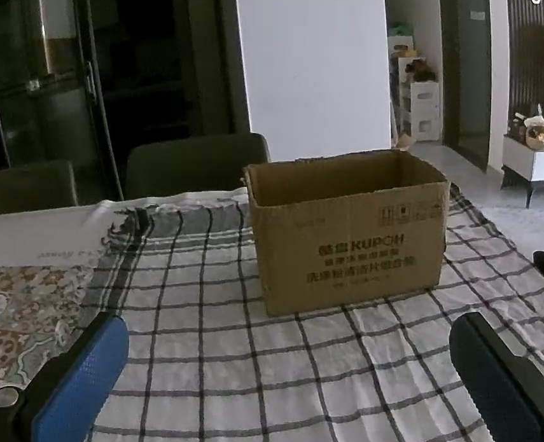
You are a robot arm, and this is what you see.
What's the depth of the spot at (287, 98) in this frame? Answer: 152 cm.
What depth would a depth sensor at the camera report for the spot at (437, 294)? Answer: 47 cm.
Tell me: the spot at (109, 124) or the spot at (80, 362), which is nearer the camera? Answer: The spot at (80, 362).
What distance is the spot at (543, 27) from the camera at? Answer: 192 cm.
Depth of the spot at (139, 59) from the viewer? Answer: 160 cm.
